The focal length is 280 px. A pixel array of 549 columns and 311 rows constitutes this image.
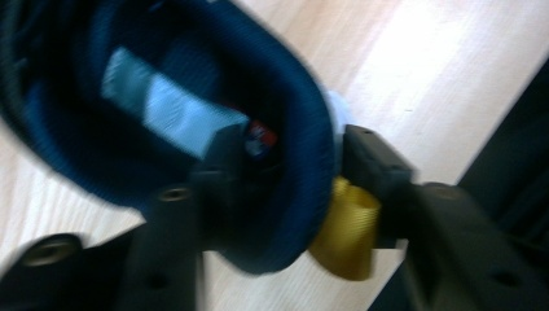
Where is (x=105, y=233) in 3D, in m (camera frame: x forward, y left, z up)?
(0.177, 0.107, -0.049)

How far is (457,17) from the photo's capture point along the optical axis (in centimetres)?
14.9

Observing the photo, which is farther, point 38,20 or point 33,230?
point 33,230

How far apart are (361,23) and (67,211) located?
209mm

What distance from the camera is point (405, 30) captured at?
0.151 meters

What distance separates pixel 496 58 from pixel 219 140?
157mm

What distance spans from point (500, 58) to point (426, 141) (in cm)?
5.8

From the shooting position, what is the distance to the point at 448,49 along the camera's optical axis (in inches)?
5.98

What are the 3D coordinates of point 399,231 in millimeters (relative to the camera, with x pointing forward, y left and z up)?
(81, -36, -22)

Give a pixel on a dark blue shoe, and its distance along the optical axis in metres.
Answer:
(97, 149), 0.125 metres

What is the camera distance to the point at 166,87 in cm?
13.2

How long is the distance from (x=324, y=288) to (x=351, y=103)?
11.5 centimetres

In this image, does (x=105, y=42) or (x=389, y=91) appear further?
(x=389, y=91)

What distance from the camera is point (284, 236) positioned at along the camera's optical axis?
3.49 inches

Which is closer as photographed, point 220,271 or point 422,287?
point 422,287

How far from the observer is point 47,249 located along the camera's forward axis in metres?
0.060

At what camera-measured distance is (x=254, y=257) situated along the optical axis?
0.300 ft

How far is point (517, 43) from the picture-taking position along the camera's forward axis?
0.150m
